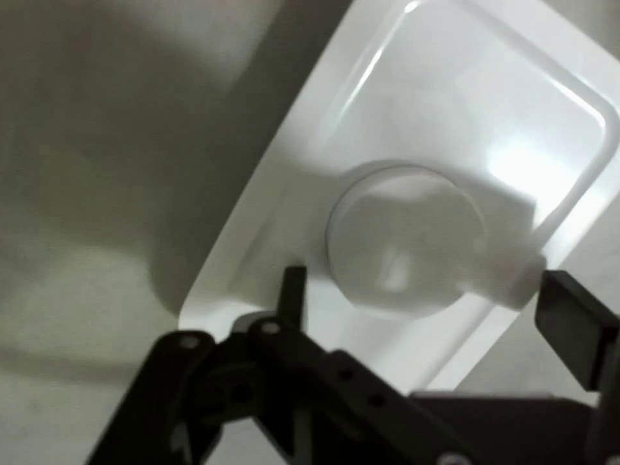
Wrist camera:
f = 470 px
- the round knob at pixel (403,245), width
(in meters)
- roughly 0.053 meters
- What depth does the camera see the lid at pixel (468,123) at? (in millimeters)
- roughly 150 millimeters
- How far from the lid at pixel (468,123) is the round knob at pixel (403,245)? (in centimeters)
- roughly 4.4 centimeters
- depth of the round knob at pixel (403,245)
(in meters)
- roughly 0.151 meters
